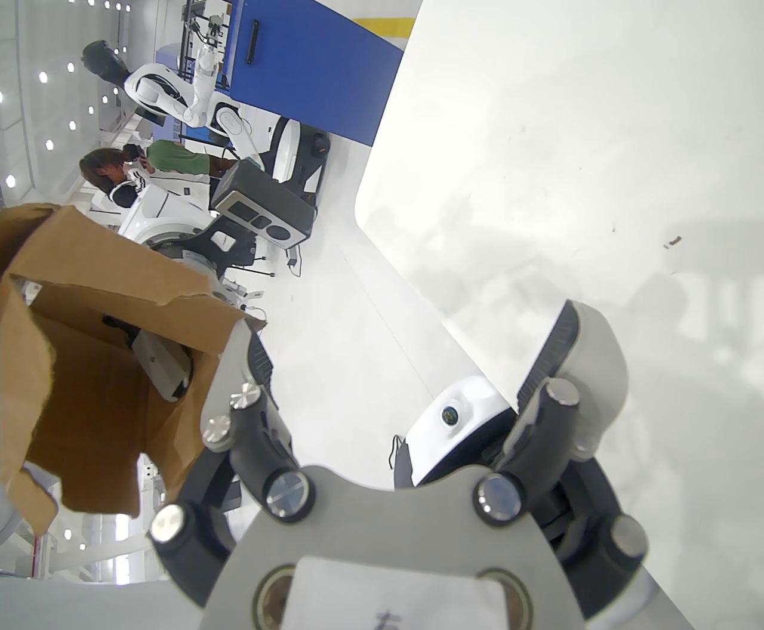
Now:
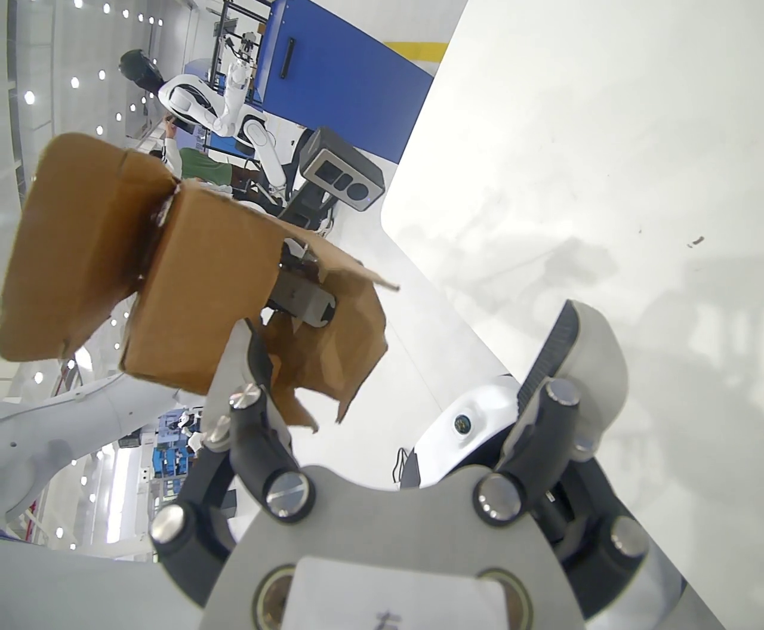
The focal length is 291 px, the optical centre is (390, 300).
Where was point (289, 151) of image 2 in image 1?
[266, 138]
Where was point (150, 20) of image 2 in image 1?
[117, 6]
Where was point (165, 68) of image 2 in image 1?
[135, 56]
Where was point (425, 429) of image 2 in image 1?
[416, 418]
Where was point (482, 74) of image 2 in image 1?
[449, 54]
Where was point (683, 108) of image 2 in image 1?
[660, 88]
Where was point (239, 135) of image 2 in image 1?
[211, 124]
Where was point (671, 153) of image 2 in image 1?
[647, 140]
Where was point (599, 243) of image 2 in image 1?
[572, 240]
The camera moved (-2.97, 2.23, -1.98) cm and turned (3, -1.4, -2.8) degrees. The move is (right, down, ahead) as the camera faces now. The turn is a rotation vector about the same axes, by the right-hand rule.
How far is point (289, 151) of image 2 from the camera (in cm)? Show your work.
In image 1: (266, 138)
Lens distortion: small
Without the rotation = (266, 138) rotated by (-3, 1.4, 2.8) degrees = (285, 153)
Parallax in x = 285 - 289 = -4 px, too small to triangulate
Estimated depth ~ 250.9 cm
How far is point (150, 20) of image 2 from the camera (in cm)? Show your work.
In image 1: (117, 6)
Lens distortion: too large to triangulate
Estimated depth ~ 397.5 cm
